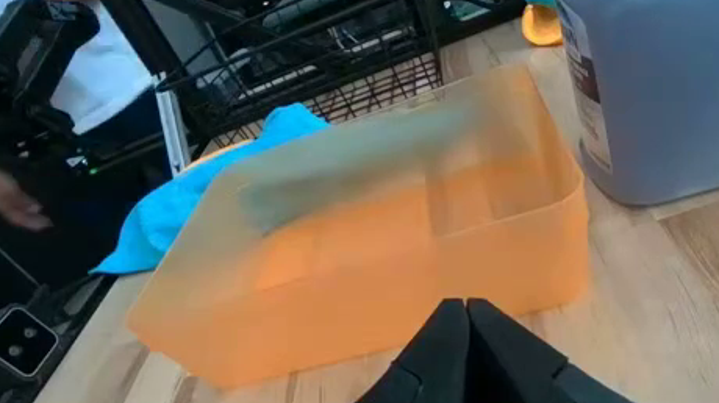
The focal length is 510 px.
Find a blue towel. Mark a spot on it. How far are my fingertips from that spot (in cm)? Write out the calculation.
Where the fingertips would meet: pixel (472, 321), depth ≈ 10.9 cm
Blue towel: pixel (160, 214), depth ≈ 45.3 cm
Ahead = object depth − fingertip depth = 45.3 − 10.9 = 34.4 cm
Right of the fingertips ≈ -24.7 cm
Down from the fingertips ≈ -3.7 cm
Straight-line distance = √(ahead² + right² + down²) = √(34.4² + (-24.7)² + (-3.7)²) = 42.5 cm
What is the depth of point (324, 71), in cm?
71.8
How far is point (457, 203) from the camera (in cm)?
37.1
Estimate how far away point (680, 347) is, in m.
0.22
